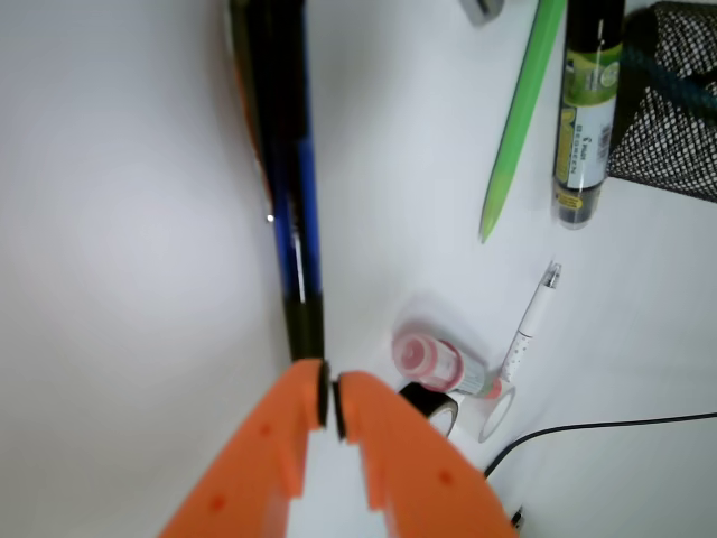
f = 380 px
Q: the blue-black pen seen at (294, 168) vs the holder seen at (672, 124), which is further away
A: The holder is farther.
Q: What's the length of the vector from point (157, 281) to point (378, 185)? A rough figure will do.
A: Best guess: 6 cm.
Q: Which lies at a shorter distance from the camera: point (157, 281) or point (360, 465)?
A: The nearer one is point (157, 281).
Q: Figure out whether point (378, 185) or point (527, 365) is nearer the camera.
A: It's point (378, 185).
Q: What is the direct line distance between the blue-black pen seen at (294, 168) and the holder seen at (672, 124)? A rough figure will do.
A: Somewhere around 18 cm.
